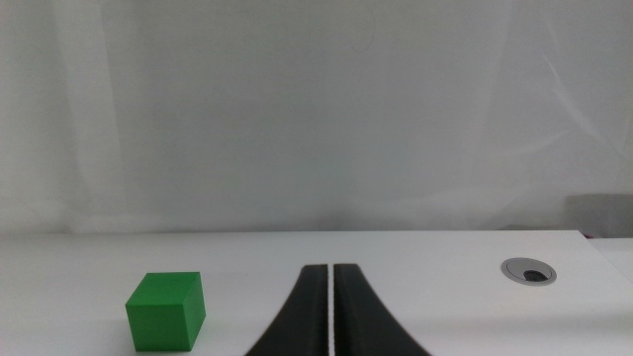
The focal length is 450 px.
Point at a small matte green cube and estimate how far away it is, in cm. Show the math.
Location: (165, 303)
Edges: (127, 311), (205, 311)
Size in the image = 205 - 127 = 78 px
True size: about 7.1 cm
Distance = focal length * true size / size in the image = 450 * 7.1 / 78 = 41.0 cm
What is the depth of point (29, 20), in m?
0.519
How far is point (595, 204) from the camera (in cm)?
63.6
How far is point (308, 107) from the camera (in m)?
0.561
